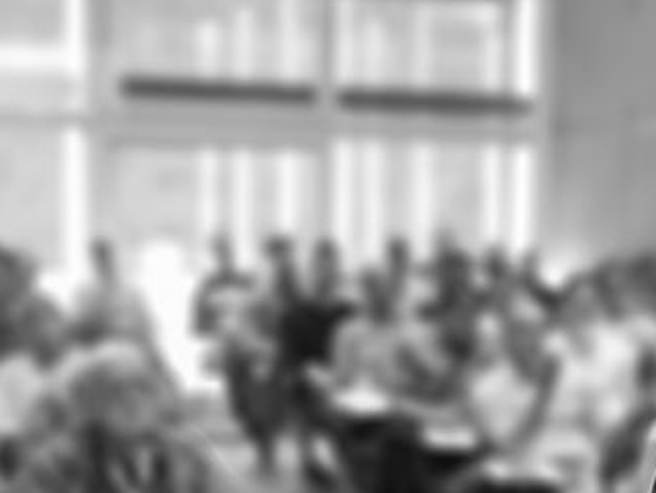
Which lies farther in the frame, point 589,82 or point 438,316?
point 589,82

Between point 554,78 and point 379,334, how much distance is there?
5.68m

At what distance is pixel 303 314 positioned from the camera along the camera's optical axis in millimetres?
8874

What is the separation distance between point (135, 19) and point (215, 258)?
2087 millimetres

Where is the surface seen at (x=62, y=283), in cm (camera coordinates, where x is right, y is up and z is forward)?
(-203, -29, 1221)

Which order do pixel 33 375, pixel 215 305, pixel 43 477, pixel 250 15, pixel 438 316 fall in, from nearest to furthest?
pixel 43 477 → pixel 33 375 → pixel 438 316 → pixel 215 305 → pixel 250 15

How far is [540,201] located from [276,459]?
4671 mm

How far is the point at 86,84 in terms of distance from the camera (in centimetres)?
1223

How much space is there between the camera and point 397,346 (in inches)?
297

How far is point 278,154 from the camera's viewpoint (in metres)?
12.6

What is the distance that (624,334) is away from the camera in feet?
23.0

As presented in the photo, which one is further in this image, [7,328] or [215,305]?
[215,305]

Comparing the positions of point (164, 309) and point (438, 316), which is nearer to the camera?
point (438, 316)

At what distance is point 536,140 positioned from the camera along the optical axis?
1325cm

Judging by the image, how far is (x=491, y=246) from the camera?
12605 millimetres

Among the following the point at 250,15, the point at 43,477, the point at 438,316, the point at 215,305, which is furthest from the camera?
the point at 250,15

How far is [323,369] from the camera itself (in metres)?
8.51

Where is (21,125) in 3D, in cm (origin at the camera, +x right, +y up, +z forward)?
(-231, 90, 1214)

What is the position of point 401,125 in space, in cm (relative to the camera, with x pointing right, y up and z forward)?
(60, 98, 1286)

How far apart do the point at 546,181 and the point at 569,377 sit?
6.84 metres

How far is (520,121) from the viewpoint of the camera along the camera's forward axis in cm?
1326

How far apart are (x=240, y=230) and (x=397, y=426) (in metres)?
5.51

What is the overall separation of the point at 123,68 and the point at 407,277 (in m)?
3.96
